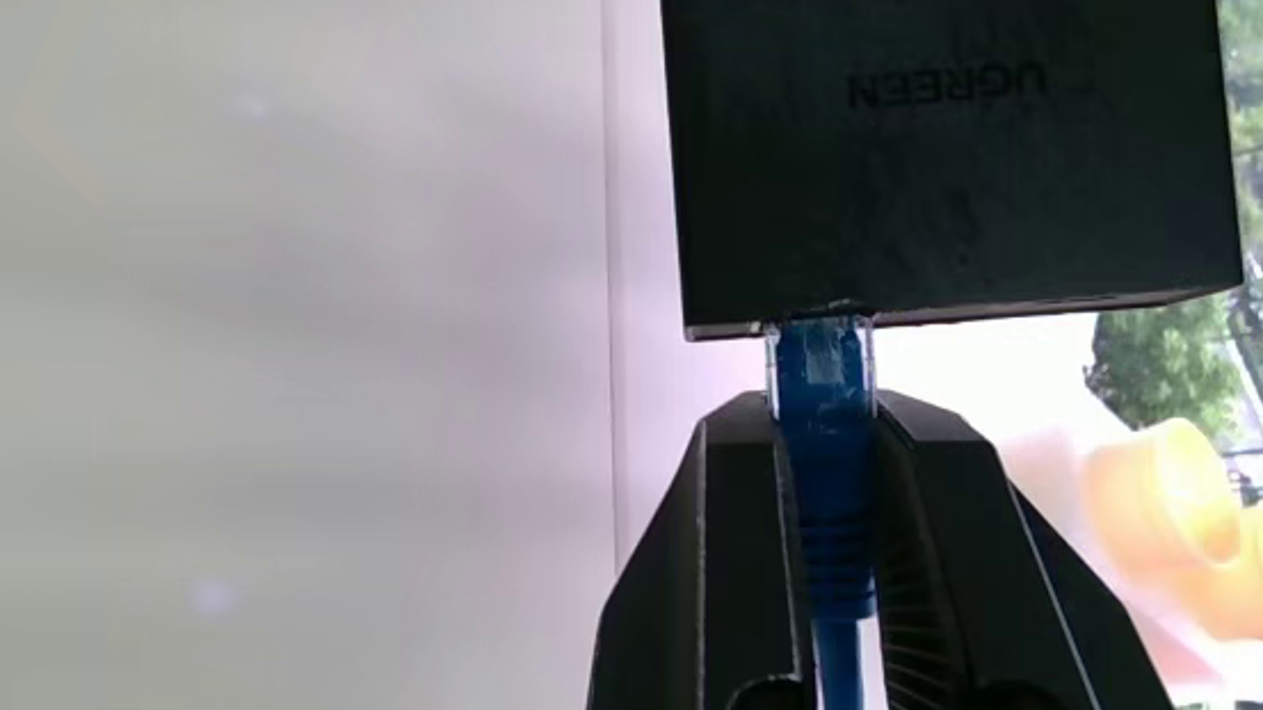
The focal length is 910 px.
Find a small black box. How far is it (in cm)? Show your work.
Pixel: (948, 94)
Edges: (671, 121), (1219, 72)
Size in pixels = √((1219 − 671)² + (121 − 72)²) = 550 px
True size ≈ 5.4 cm
Depth = focal length × true size / size in pixels = 910 × 5.4 / 550 = 8.9 cm
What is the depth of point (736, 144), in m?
0.090
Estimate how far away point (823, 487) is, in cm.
9.0
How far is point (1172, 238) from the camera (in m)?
0.085
